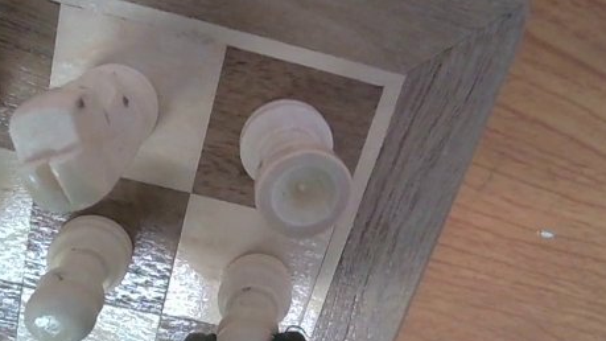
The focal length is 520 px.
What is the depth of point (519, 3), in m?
0.094
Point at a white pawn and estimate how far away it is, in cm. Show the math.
Position in the image: (89, 255)
Endpoints: (49, 268), (105, 295)
Apparent size = sqrt((105 - 49)^2 + (295 - 268)^2) = 62 px
Physical size ≈ 1.1 cm
Depth = focal length * physical size / apparent size = 520 * 1.1 / 62 = 9.2 cm
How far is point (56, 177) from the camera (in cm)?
6.3
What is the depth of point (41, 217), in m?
0.106
